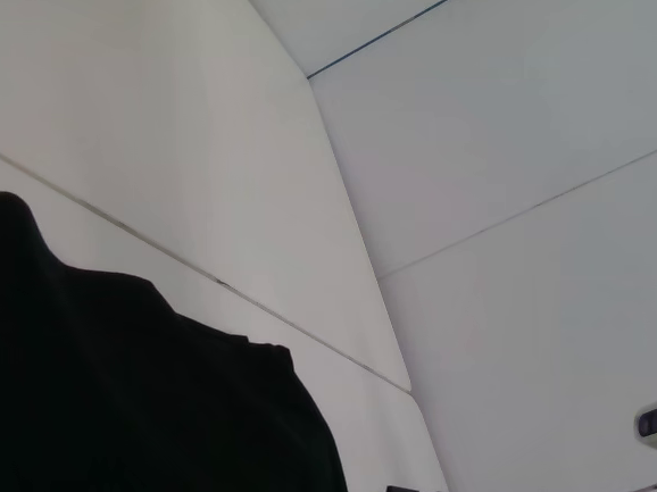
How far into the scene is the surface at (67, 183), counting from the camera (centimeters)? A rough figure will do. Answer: 39 centimeters
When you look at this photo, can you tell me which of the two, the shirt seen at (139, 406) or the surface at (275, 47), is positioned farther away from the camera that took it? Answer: The surface at (275, 47)
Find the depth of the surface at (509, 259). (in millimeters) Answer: 902 millimeters
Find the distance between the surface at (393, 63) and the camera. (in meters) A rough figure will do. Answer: 1.08 meters
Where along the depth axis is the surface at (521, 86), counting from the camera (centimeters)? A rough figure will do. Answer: 97 centimeters
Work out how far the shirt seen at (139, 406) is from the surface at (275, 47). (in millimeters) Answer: 773 millimeters
